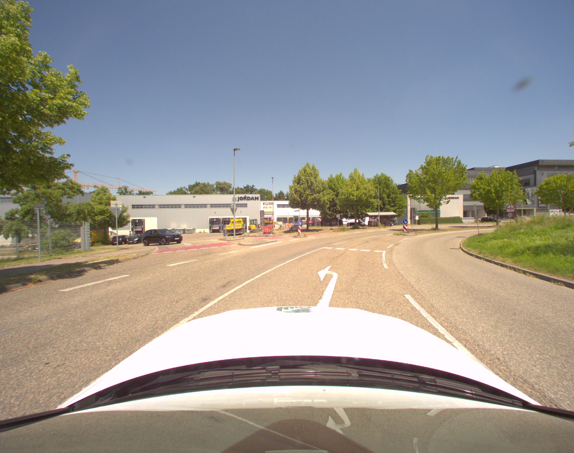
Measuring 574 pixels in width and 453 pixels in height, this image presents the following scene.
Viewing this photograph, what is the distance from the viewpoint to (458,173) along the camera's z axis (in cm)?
2746

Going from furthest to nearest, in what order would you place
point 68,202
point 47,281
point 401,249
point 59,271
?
point 68,202 > point 401,249 > point 59,271 > point 47,281

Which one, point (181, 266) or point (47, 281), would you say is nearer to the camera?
point (47, 281)

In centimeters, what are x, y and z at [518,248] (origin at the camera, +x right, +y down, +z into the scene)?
(949, 98, 897)

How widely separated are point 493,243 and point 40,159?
62.6 ft

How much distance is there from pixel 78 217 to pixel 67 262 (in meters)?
16.3

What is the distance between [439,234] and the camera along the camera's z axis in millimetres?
23370

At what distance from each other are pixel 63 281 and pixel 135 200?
68.5 metres

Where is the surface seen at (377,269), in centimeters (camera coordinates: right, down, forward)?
(291, 148, 722)

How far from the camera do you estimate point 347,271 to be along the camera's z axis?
6.91 meters

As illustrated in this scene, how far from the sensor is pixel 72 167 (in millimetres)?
6931

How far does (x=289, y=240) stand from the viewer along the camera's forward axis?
18362 mm

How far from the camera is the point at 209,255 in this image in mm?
10681

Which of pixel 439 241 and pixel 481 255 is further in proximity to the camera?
pixel 439 241

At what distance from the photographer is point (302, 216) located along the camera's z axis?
70.4 meters

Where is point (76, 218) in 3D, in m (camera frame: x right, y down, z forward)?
(-21.40, -0.64, 21.41)

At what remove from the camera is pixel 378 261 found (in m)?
8.86

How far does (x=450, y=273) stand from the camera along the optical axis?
6.61m

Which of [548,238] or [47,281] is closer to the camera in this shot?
[47,281]

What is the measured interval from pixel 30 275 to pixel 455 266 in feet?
44.2

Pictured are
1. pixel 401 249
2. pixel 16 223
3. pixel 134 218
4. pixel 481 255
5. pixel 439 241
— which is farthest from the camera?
pixel 134 218

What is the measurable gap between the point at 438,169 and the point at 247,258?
86.9 ft

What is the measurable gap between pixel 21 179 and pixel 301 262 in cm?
864
